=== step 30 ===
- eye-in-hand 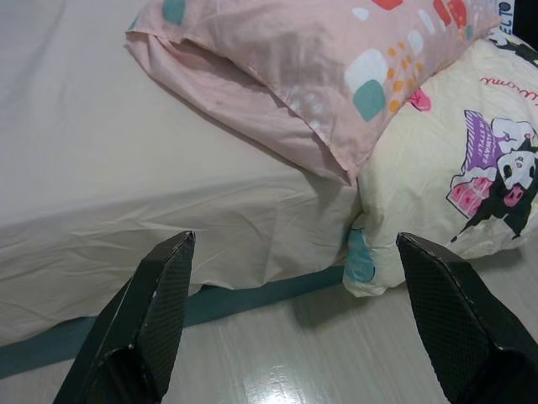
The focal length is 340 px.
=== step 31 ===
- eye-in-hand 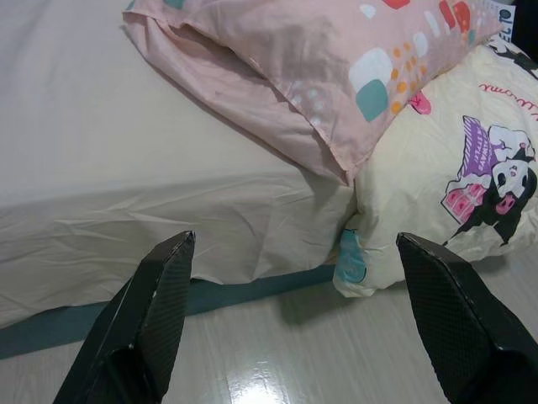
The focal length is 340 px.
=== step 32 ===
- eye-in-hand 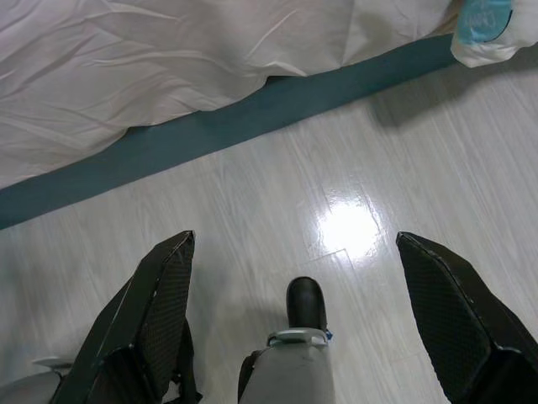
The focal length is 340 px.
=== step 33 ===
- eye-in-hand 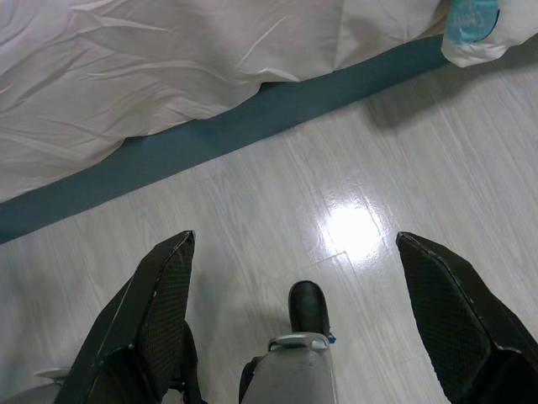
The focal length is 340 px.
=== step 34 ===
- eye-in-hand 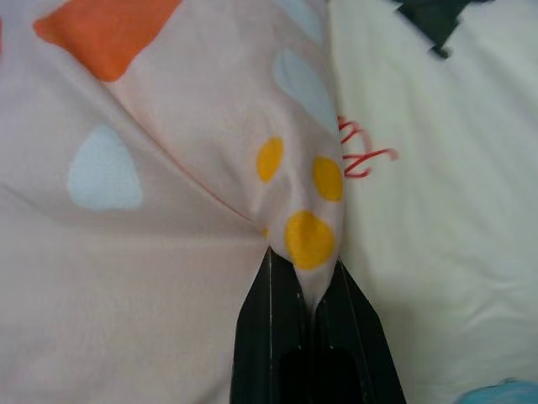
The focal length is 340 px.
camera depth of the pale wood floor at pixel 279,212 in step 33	68.7 cm.
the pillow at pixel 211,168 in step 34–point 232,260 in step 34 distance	3.1 cm.
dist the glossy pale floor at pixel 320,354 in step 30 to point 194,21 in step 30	70.9 cm.
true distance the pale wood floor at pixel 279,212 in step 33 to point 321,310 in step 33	20.5 cm.
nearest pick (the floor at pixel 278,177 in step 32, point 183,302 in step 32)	Point 183,302 in step 32.
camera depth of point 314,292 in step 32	62.5 cm.
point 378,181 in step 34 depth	27.2 cm.
